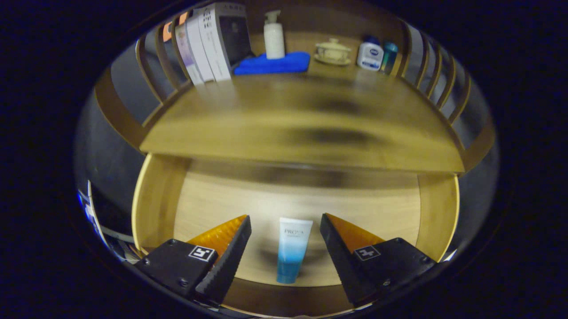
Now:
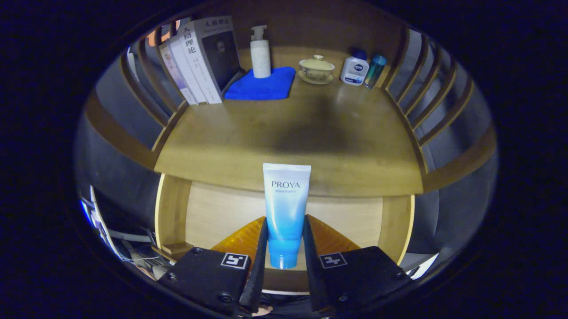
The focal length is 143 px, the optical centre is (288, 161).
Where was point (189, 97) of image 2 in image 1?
[195, 74]
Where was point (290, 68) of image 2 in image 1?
[305, 53]
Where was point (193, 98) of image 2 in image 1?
[199, 75]
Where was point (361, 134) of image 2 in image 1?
[394, 107]
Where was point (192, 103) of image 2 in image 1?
[197, 83]
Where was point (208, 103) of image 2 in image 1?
[215, 80]
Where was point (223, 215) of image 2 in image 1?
[221, 215]
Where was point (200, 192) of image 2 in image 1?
[196, 185]
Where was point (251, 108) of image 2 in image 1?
[265, 80]
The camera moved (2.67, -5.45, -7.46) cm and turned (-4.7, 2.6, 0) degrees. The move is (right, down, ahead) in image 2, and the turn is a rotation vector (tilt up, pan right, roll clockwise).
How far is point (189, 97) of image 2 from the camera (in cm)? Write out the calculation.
Same point in image 1: (195, 74)
Lens distortion: too large to triangulate
Depth ≈ 25.1 cm
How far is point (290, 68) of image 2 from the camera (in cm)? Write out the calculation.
Same point in image 1: (305, 53)
Lens distortion: too large to triangulate
Depth ≈ 31.5 cm
